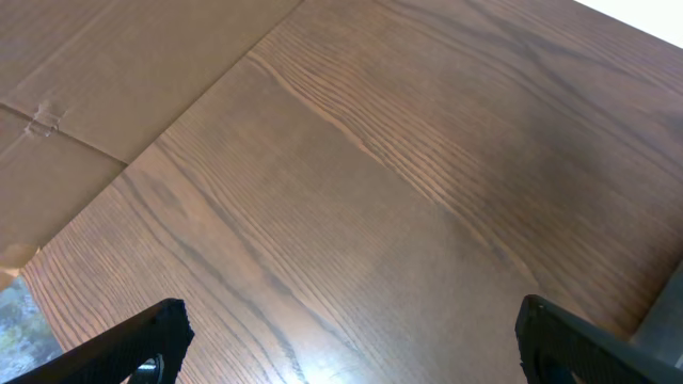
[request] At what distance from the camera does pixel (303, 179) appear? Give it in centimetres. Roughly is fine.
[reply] Approximately 46cm.
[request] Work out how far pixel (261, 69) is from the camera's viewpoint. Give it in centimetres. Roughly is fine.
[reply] Its depth is about 53cm.
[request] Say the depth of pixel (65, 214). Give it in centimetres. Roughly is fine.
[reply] About 50cm.
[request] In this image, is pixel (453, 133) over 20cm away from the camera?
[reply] yes
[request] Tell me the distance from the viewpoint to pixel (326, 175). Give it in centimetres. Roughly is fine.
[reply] Pixel (326, 175) sits about 45cm away.
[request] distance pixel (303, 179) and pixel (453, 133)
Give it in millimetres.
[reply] roughly 201mm
